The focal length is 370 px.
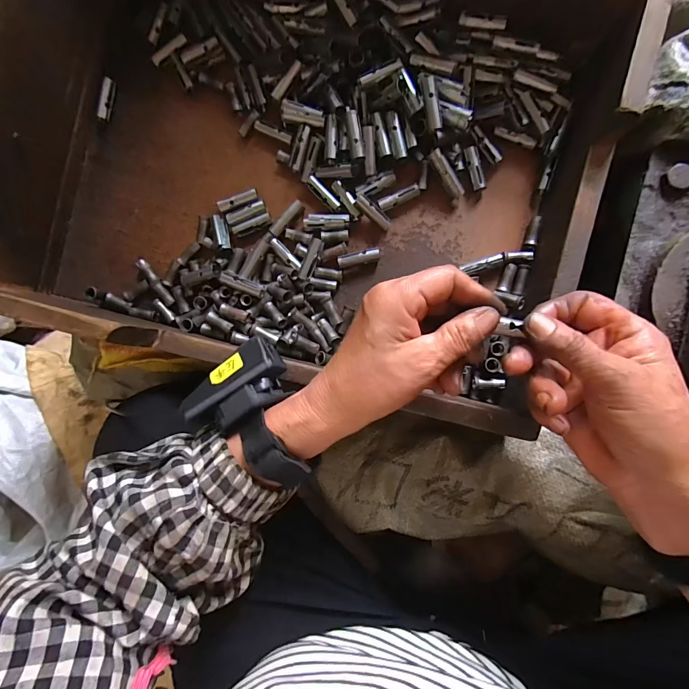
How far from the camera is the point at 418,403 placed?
0.941 feet

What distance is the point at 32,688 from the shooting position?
0.184 metres

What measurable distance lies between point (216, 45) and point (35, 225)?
22.5cm

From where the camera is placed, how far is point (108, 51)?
335 millimetres

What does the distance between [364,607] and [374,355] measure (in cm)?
27.4

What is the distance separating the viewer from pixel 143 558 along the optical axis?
9.19 inches

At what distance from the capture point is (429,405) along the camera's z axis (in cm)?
28.4

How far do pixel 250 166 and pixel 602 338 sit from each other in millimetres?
316

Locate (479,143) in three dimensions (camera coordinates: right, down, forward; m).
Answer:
(0.115, -0.171, 0.316)

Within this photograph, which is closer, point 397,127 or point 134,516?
point 134,516

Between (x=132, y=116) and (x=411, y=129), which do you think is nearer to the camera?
(x=411, y=129)

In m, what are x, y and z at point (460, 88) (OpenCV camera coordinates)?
(0.090, -0.200, 0.291)

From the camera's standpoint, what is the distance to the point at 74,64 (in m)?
0.318

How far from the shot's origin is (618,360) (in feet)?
0.665

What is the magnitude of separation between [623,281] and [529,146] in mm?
135

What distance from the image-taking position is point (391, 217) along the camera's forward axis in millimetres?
333

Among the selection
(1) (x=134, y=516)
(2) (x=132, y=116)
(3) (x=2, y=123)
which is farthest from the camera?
(2) (x=132, y=116)

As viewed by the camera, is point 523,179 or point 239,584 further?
point 523,179

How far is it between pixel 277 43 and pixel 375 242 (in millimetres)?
188

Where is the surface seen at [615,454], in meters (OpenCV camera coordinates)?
(0.153, 0.062, 0.210)

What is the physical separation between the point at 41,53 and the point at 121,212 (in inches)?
4.81

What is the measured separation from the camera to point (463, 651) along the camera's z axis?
29.8 centimetres

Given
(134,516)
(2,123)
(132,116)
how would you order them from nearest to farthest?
1. (134,516)
2. (2,123)
3. (132,116)
